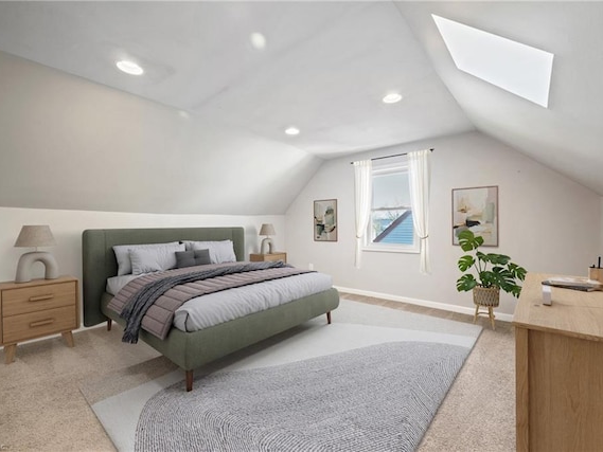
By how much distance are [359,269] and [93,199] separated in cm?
396

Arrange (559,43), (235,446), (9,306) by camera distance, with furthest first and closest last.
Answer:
(9,306), (235,446), (559,43)

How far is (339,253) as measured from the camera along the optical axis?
518 centimetres

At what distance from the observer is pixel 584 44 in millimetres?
1059

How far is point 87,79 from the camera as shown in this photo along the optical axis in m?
2.44

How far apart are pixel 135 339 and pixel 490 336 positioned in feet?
11.6

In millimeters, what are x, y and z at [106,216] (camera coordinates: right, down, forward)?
(-2520, -125, 3739)

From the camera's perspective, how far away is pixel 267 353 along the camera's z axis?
276 cm

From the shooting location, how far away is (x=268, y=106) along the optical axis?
297cm

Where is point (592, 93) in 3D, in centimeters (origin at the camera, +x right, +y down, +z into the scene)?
(140, -63, 132)

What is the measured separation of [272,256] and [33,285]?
127 inches

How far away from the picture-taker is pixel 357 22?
1735 millimetres

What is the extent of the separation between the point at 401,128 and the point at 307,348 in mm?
2893

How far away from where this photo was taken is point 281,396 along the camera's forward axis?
2.04m

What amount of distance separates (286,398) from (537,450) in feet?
4.63

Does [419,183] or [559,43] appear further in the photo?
[419,183]

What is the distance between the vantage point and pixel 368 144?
4345 millimetres

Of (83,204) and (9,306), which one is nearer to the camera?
(9,306)

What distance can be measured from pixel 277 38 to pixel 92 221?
3.24 m

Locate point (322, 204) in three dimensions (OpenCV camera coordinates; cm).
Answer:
(41, -41, 537)

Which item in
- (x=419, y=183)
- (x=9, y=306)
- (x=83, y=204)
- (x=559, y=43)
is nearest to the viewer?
(x=559, y=43)

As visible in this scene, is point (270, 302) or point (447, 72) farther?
point (270, 302)

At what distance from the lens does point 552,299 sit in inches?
61.5
